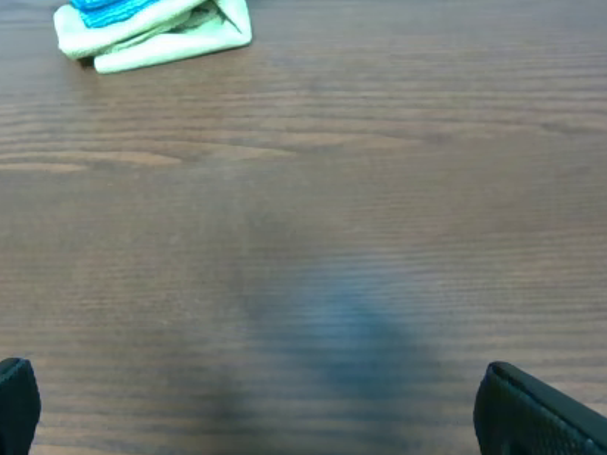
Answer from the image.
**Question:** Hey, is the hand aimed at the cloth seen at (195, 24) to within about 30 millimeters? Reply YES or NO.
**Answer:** NO

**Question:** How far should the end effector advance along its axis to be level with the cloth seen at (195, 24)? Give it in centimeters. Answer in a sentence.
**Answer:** The approach-axis offset between the TCP and the cloth seen at (195, 24) is 34.7 centimeters.

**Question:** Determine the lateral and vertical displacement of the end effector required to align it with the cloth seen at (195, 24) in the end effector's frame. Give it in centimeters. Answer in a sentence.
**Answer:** In the end effector's frame, pointing the fingers straight at the cloth seen at (195, 24) calls for a shift of 4.7 centimeters left and 4.1 centimeters up.

